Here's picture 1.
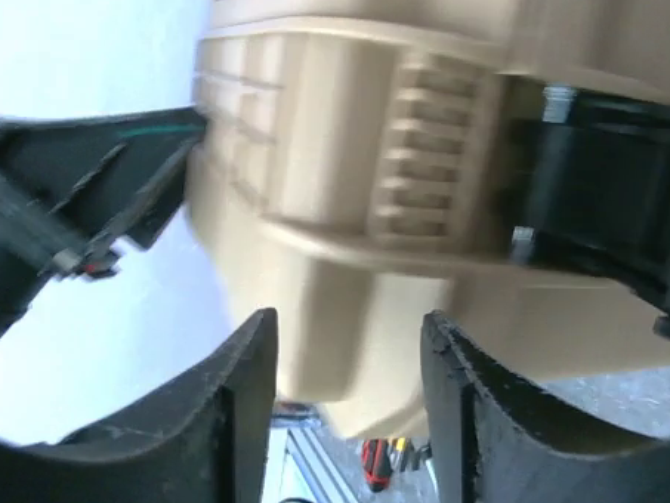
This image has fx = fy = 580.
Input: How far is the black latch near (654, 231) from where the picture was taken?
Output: 4.7 inches
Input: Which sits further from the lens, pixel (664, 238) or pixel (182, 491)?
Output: Pixel (664, 238)
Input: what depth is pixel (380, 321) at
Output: 6.3 inches
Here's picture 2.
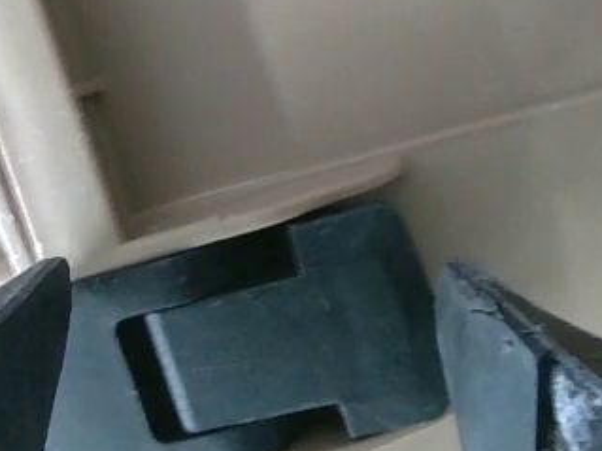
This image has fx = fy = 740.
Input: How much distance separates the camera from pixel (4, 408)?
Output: 4.4 inches
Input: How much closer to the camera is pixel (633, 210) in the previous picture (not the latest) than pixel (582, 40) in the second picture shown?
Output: 1.5 inches
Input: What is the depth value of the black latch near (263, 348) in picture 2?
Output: 6.1 inches
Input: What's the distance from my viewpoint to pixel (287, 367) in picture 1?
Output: 6.5 inches
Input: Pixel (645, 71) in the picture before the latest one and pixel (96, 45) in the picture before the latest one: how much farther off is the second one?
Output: 18.3 inches
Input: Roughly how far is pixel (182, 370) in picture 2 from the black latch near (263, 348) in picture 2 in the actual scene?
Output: 0.7 inches
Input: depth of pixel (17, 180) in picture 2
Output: 5.9 inches
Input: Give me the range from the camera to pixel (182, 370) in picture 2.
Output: 6.2 inches
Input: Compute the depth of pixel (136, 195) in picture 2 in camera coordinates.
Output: 6.7 inches
